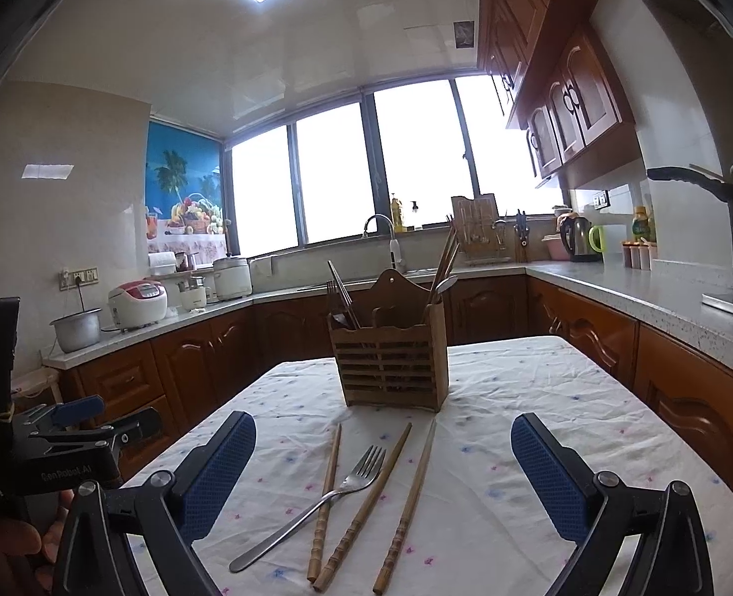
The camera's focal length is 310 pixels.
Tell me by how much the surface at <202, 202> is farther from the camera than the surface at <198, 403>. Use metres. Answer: 0.96
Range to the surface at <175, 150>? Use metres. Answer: 1.81
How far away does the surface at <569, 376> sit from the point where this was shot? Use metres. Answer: 0.37
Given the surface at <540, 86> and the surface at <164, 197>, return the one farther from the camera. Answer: surface at <164, 197>
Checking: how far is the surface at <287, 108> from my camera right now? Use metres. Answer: 2.13
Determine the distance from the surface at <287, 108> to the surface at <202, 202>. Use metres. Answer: 1.02
